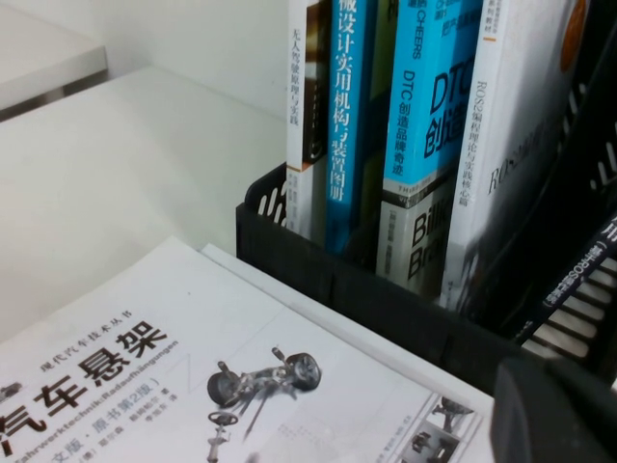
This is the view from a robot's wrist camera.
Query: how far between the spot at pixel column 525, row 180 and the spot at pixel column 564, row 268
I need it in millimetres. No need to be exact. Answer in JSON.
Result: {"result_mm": 104}
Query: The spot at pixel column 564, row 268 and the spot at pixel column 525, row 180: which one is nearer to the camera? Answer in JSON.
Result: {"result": "spot at pixel column 564, row 268"}
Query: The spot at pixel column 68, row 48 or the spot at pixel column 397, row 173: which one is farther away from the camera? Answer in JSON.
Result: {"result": "spot at pixel column 68, row 48"}
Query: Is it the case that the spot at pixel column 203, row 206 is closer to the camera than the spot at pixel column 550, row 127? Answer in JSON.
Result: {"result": false}
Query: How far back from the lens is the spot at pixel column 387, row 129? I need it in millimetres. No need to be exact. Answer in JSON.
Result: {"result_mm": 402}
